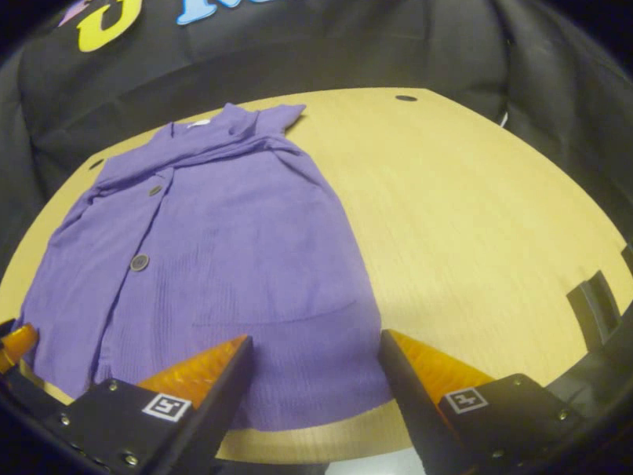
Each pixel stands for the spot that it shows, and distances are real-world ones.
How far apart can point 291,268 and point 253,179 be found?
146 mm

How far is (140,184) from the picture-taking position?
1.009 feet

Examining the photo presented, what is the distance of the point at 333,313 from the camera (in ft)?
0.524

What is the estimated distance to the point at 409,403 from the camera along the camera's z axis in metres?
0.083

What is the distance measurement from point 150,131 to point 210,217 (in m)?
0.593

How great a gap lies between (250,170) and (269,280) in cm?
17.6

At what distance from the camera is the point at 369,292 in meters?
0.169

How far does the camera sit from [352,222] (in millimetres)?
219

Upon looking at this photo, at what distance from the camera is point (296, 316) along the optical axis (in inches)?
6.35

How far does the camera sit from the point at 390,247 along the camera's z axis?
0.641ft

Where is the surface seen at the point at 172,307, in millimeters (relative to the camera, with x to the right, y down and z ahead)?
(-116, 64, 172)

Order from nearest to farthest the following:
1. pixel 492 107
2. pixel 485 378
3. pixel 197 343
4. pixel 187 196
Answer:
pixel 485 378, pixel 197 343, pixel 187 196, pixel 492 107

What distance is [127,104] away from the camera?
0.491m

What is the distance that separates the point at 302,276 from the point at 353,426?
0.409ft

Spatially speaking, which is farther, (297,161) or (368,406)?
(297,161)

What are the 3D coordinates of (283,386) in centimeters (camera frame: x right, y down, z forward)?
(-1.9, 10.2, 12.6)

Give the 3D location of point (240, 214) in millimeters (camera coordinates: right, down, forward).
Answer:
(-74, -25, 237)

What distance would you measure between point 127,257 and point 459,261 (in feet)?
1.034

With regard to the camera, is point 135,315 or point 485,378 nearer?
point 485,378

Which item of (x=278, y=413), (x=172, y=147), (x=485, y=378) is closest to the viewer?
(x=485, y=378)

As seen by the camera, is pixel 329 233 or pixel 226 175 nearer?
pixel 329 233

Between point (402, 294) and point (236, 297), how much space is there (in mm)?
121

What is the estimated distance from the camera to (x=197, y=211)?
0.815 ft
